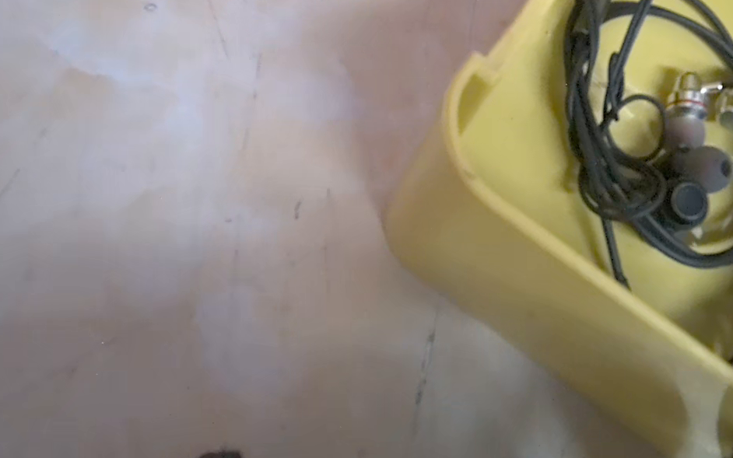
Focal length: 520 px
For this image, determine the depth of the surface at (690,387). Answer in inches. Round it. 3 inches
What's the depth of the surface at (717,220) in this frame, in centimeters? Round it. 14 centimeters
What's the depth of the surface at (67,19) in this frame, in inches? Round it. 5 inches
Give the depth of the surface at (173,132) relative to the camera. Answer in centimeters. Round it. 13 centimeters
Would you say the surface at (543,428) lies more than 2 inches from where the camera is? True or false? true
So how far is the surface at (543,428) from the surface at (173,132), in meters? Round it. 0.11 meters
